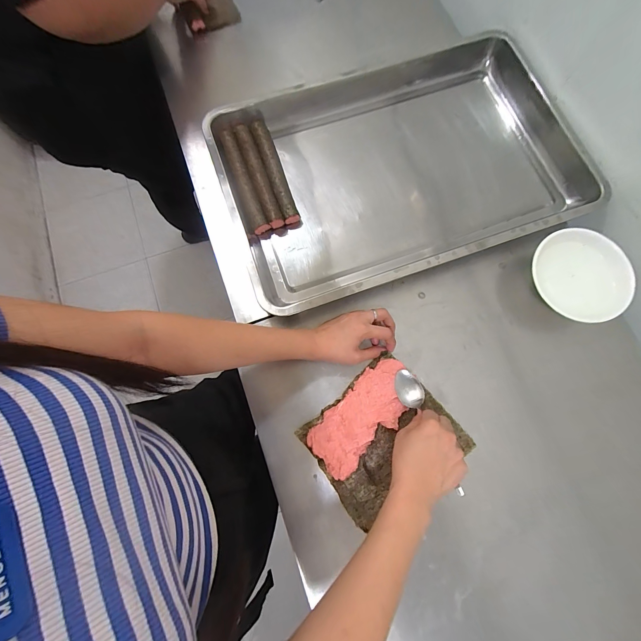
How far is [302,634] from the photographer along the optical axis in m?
0.263

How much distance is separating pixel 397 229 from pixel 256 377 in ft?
1.123

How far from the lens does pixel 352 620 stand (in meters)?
0.256

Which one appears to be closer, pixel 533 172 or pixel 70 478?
pixel 70 478

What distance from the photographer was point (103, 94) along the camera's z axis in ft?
1.755

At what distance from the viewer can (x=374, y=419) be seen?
44.0 cm

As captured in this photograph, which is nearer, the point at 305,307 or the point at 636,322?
the point at 305,307

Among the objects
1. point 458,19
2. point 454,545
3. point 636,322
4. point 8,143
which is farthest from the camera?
point 8,143

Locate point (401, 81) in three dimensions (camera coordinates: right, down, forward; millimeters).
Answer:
(150, -444, 559)

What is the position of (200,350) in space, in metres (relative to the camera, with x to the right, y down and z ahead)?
(-0.130, 0.032, 0.325)

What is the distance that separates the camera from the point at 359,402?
1.469ft

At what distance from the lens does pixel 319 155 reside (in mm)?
541

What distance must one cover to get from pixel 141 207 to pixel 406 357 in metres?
1.475

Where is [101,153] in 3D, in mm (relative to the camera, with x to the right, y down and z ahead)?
(-494, -378, 679)

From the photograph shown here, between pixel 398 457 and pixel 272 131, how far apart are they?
577 mm

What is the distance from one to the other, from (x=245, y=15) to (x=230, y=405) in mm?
806

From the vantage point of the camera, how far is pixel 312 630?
10.26 inches

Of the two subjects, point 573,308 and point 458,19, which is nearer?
point 573,308

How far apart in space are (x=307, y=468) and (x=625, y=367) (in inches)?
20.26

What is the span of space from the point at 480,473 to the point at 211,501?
370 mm

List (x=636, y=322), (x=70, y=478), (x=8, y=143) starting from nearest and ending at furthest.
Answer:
(x=70, y=478)
(x=636, y=322)
(x=8, y=143)

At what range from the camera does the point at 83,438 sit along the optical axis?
0.533 feet

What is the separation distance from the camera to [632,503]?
422 mm
